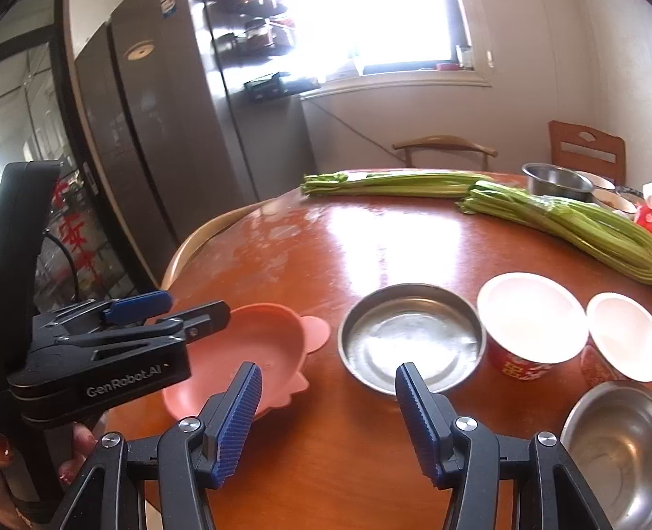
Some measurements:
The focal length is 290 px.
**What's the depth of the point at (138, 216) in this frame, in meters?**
1.234m.

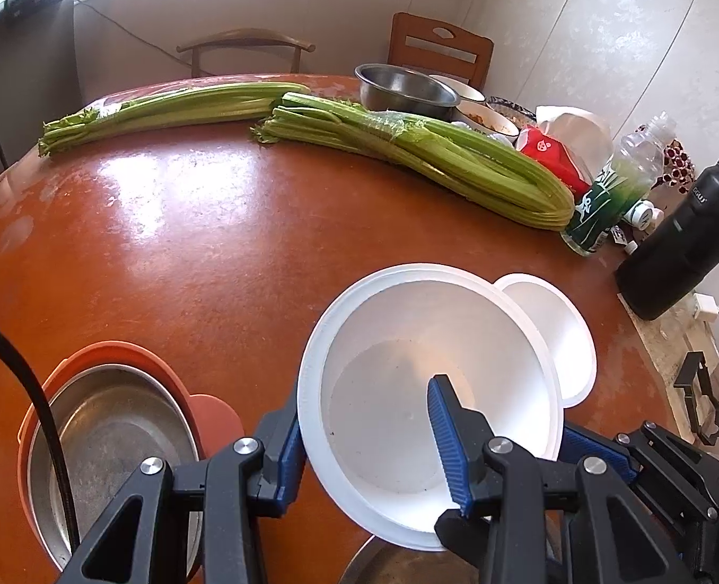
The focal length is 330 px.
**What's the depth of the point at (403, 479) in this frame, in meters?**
0.121m.

